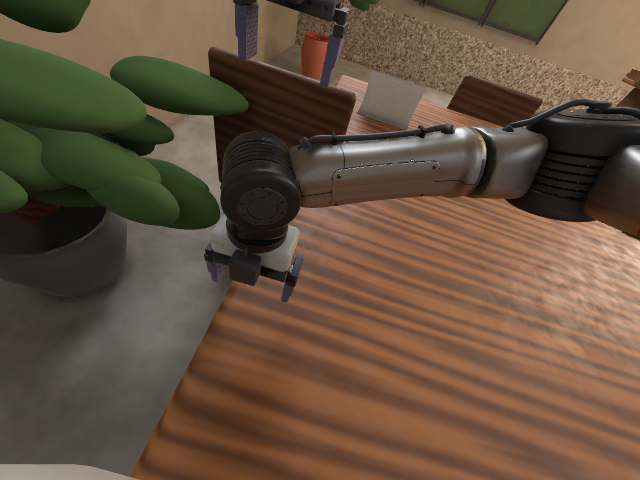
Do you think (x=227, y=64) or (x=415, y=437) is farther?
(x=227, y=64)

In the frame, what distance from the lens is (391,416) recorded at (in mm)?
352

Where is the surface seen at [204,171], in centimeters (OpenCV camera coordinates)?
(-82.1, -48.7, 180.2)

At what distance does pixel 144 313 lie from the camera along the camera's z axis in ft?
3.63

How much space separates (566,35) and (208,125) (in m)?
5.64

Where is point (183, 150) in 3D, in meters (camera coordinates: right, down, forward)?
(-1.025, -0.672, 1.905)

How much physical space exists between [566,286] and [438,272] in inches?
13.89

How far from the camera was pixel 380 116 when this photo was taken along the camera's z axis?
3.379 ft

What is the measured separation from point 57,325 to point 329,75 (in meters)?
1.37

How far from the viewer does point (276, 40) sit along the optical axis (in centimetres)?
376.5

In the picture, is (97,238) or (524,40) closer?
(97,238)

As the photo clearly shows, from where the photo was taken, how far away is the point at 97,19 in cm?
128.6

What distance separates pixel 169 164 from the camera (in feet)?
2.91

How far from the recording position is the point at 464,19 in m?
4.10

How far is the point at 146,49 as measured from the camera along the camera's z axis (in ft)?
5.32

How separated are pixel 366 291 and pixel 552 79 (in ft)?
20.37

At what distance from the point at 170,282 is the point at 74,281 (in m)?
0.34

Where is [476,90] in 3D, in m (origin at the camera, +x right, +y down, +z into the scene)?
(0.829, -0.792, 1.344)

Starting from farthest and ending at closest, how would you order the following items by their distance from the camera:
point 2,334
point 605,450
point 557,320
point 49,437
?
point 2,334 > point 49,437 > point 557,320 > point 605,450

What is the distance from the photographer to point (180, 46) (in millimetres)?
1903

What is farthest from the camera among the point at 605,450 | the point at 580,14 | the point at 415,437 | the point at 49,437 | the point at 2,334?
the point at 580,14

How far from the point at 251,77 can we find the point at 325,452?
860mm

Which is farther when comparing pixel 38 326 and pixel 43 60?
pixel 38 326
